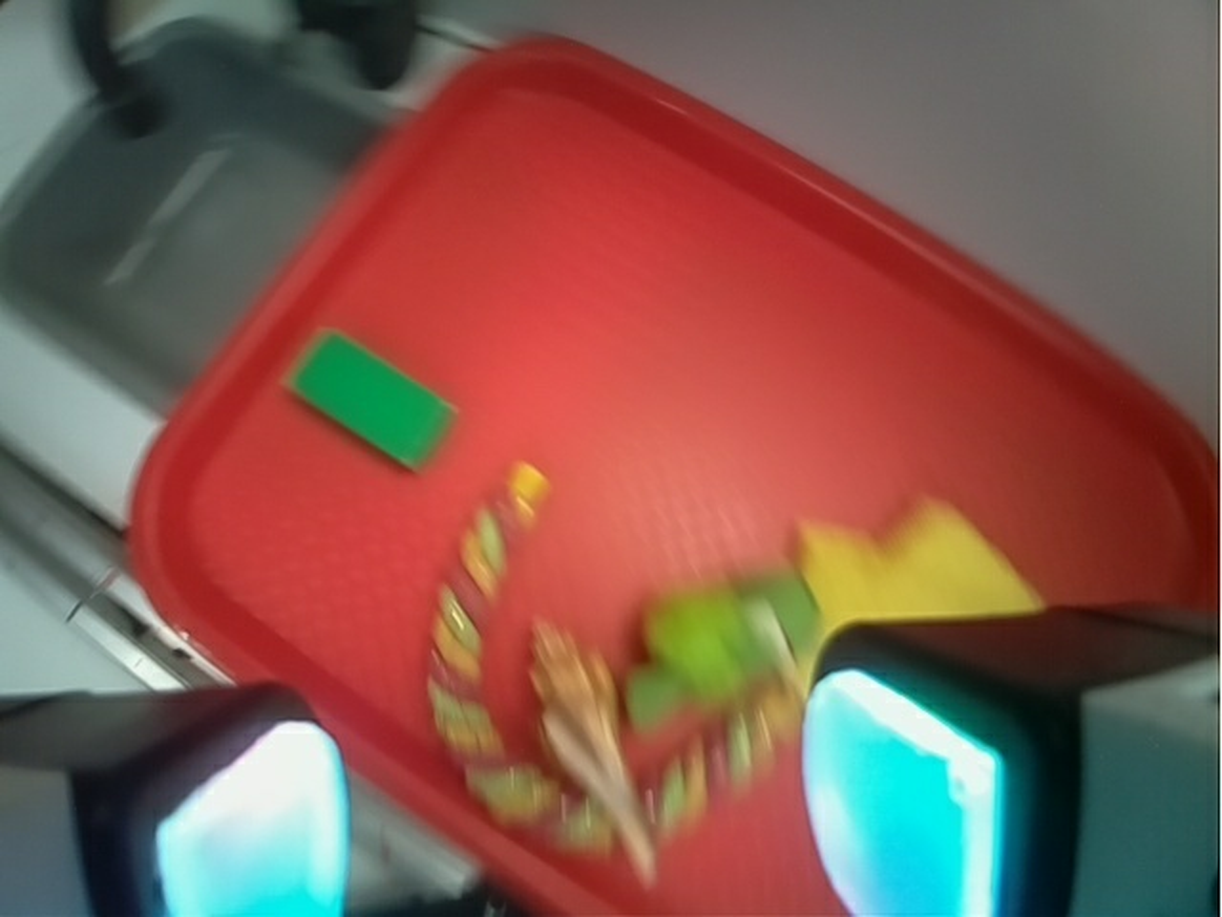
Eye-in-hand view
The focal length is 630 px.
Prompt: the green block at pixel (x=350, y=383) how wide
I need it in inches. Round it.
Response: I'd put it at 1 inch.

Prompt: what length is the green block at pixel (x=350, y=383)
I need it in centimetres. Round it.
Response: around 6 centimetres

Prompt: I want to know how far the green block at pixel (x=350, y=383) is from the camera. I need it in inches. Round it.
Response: Depth: 10 inches.

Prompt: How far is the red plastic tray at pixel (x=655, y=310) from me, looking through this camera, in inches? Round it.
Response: It's about 10 inches away.

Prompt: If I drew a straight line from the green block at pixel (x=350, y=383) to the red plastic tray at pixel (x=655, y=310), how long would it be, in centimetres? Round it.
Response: approx 13 centimetres

